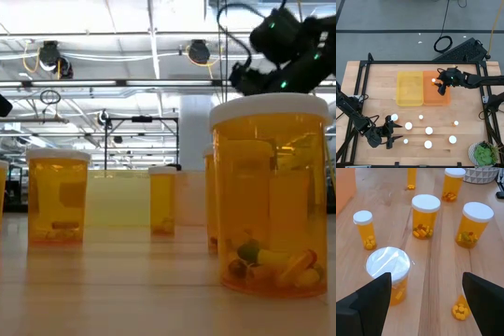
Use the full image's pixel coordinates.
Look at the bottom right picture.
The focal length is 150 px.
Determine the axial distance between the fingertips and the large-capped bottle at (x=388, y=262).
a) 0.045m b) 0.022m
a
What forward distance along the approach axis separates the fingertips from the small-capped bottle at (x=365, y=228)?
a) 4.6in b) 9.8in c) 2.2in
a
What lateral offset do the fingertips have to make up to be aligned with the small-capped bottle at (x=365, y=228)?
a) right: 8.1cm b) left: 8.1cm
b
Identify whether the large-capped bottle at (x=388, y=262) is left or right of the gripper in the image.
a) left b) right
a
